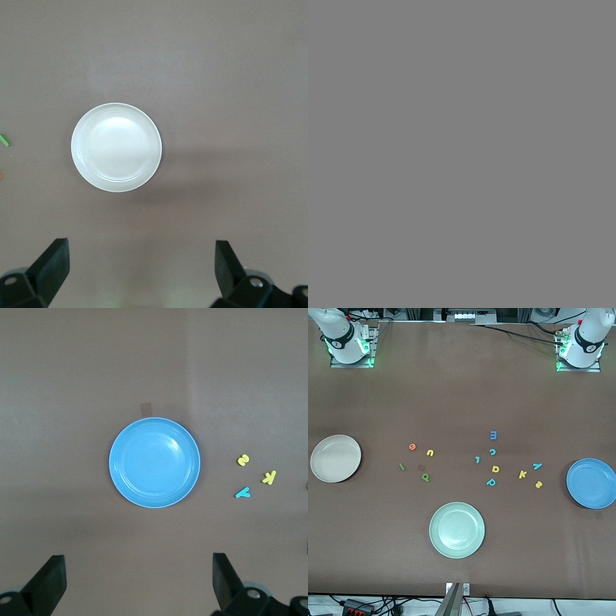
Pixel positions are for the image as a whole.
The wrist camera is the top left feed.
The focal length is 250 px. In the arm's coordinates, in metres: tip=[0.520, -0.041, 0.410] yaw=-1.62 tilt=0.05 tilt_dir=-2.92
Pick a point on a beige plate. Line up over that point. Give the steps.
Beige plate: pixel (117, 147)
Where the gripper would land: (151, 152)
Offset right in the image ≈ -0.078 m
Offset up in the image ≈ 0.011 m
Image right, in the arm's axes = (cos(yaw), sin(yaw)) = (cos(-1.62), sin(-1.62)) = (-0.049, -0.999)
Image up, in the arm's axes = (-sin(yaw), cos(yaw)) = (0.999, -0.049)
Move = offset right * image right + offset up * image up = -0.078 * (-0.049, -0.999) + 0.011 * (0.999, -0.049) = (0.015, 0.077) m
Goal = tip + move = (0.520, -0.041) + (0.015, 0.077) = (0.535, 0.036) m
Distance to move = sqrt(0.015^2 + 0.077^2) = 0.078 m
Lined up before moving (within 0.02 m)? 0.078 >= 0.02, so no
